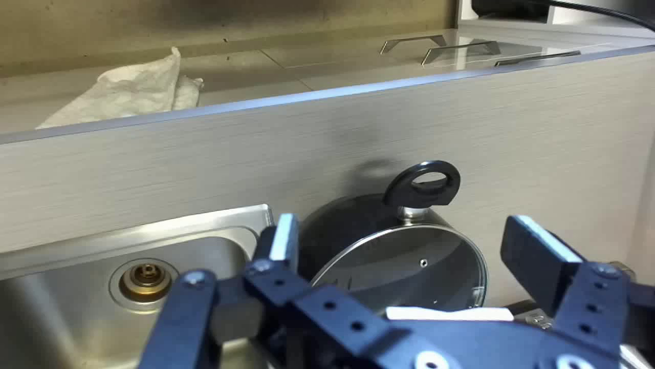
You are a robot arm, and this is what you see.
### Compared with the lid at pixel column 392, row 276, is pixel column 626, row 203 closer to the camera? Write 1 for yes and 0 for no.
0

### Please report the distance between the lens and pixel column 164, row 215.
446 mm

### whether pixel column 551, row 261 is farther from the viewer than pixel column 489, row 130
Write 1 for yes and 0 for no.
0

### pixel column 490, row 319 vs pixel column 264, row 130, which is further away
pixel column 264, row 130

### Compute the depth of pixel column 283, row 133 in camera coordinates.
443 mm

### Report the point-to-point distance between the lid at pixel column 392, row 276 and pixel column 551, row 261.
433 mm

